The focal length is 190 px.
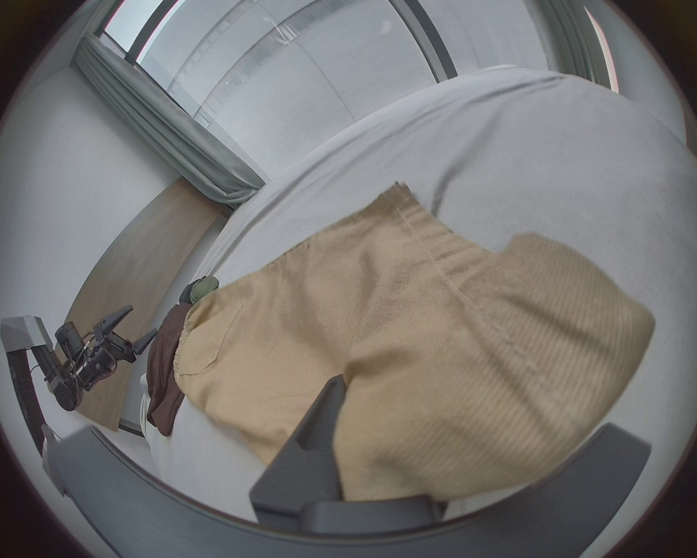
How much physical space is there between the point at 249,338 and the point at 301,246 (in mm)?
127

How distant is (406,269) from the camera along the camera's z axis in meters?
0.121

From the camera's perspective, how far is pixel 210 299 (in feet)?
0.917

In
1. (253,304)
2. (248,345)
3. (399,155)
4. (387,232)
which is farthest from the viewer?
(399,155)

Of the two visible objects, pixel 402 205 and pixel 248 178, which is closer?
pixel 402 205

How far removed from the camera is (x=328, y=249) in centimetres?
19.9

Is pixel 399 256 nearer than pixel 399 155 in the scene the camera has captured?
Yes

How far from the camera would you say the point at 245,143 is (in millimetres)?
982

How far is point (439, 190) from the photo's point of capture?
178mm

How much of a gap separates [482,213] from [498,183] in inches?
1.88

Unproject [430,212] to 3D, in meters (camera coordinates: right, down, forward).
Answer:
(0.079, -0.064, 0.167)

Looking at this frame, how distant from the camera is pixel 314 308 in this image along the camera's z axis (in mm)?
157

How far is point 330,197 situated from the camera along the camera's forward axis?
0.326 meters

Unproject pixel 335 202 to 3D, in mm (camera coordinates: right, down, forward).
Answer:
(-20, -128, 301)

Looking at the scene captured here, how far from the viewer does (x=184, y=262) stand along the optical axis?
84.4 cm

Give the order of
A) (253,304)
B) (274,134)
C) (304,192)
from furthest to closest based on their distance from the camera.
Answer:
(274,134), (304,192), (253,304)

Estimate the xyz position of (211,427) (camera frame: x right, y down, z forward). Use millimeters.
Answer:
(-189, 204, 179)

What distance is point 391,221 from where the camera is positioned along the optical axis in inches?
6.71

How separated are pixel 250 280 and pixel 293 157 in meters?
1.160

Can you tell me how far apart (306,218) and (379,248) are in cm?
22.7

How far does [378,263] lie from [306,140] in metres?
1.242

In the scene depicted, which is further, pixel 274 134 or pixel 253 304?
pixel 274 134

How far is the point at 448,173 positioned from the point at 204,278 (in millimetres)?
610
